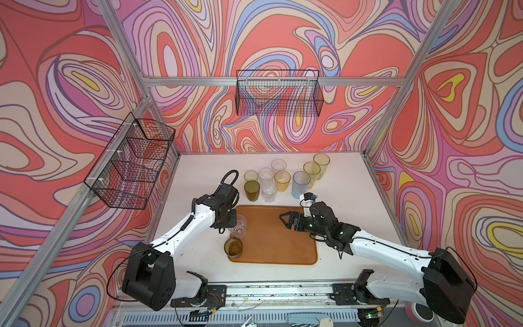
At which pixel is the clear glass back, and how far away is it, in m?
(277, 164), 1.125 m
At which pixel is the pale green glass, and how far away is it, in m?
(249, 175), 1.038 m
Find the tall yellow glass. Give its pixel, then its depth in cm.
(313, 169), 104.3 cm
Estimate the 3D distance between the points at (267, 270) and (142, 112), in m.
0.854
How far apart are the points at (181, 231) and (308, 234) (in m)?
0.441
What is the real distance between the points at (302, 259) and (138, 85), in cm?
104.8
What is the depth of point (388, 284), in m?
0.574
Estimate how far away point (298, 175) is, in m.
0.960
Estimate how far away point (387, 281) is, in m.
0.589
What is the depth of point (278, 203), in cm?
102.7
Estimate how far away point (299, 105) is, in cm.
103.5
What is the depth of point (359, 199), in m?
1.027
